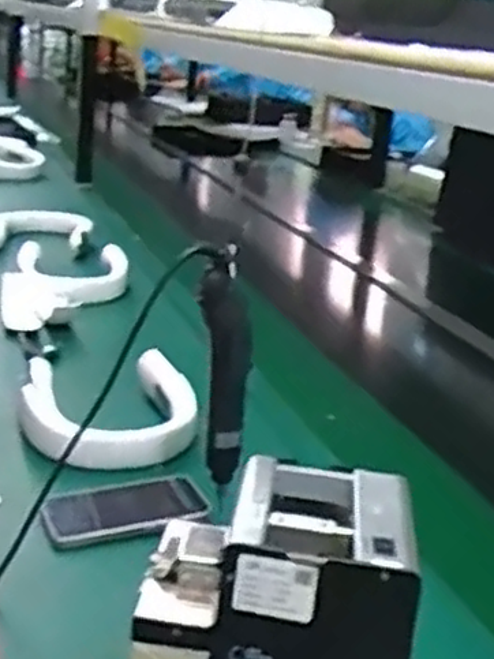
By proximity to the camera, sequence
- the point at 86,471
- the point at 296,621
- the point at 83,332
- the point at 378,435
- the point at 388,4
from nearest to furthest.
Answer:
the point at 296,621 < the point at 86,471 < the point at 378,435 < the point at 83,332 < the point at 388,4

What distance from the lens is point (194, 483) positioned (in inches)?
38.14

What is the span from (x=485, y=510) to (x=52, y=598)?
2.236 ft

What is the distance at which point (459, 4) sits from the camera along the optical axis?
1.920 metres

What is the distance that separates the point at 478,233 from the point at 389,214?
0.427 meters

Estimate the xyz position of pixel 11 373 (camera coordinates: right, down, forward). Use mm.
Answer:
(-317, 58, 1198)

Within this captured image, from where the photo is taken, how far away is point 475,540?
1.253 m

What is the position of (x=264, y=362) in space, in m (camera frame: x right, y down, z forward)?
(0.021, 0.040, 1.114)

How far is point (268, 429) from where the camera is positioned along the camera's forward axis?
111.6 centimetres

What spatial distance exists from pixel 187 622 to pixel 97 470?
327 mm

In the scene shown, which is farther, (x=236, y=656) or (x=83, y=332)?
(x=83, y=332)

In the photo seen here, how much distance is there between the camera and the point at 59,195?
2354 mm

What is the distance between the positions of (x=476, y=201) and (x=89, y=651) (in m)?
1.833

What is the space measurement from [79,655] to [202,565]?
19.4 centimetres

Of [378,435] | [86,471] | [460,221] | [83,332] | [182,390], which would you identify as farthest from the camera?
[460,221]

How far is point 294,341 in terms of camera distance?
113.9cm

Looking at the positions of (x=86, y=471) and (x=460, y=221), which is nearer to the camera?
(x=86, y=471)

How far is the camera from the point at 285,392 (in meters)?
1.140

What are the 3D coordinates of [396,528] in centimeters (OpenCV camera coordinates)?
(10.0, 13.3, 61.3)

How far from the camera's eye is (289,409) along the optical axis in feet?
3.759

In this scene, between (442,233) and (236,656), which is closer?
(236,656)

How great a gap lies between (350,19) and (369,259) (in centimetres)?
82.2

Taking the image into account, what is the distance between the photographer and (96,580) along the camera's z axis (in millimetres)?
805
